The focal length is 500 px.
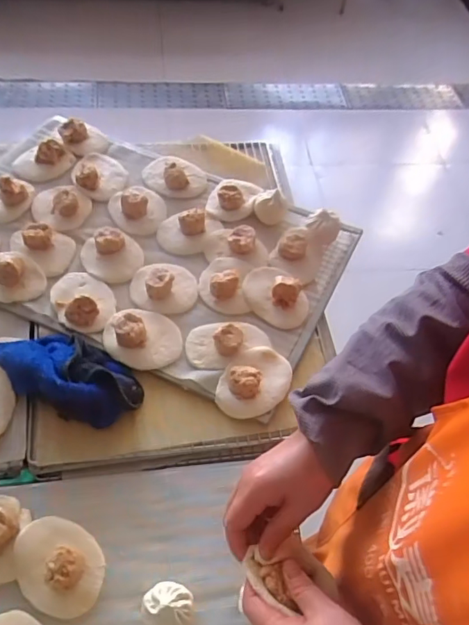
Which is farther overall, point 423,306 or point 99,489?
point 99,489

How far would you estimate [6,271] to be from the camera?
715 millimetres

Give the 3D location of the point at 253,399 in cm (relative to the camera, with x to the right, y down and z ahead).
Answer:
(2.5, 11.3, 63.7)

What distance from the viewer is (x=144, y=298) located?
0.743m

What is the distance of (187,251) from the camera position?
2.653ft

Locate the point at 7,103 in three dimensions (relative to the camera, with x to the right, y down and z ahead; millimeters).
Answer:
(-1004, -918, 2372)

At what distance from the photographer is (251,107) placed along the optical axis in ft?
8.156

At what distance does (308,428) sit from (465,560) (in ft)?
0.534

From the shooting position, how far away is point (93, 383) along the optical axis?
0.596 m

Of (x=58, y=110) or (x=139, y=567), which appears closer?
(x=139, y=567)

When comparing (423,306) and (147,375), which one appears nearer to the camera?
(423,306)

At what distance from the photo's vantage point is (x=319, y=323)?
0.741 meters

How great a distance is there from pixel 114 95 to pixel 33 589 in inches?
94.43

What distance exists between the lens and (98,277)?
2.439ft

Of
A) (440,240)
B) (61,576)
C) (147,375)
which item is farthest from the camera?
(440,240)

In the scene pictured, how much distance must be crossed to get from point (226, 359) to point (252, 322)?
0.076m

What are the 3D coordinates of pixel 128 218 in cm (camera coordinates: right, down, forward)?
(-17.0, -14.9, 83.7)

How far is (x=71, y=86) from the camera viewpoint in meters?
2.445

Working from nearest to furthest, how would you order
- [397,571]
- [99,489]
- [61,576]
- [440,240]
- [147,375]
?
[397,571] → [61,576] → [99,489] → [147,375] → [440,240]

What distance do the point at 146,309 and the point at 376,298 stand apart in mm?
1772

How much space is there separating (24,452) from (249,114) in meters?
2.202

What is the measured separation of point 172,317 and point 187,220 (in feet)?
0.545

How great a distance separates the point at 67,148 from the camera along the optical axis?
0.908 meters
